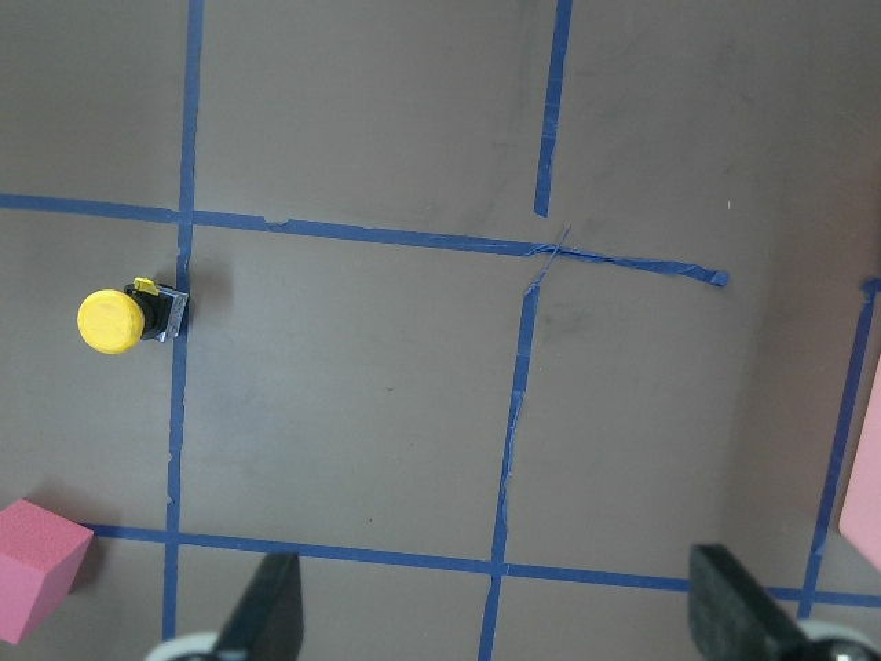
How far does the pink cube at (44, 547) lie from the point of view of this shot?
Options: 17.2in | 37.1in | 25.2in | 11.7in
17.2in
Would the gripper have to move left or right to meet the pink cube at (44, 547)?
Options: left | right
left
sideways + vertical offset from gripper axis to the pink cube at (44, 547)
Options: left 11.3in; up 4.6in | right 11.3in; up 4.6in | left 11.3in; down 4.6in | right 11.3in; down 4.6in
left 11.3in; down 4.6in
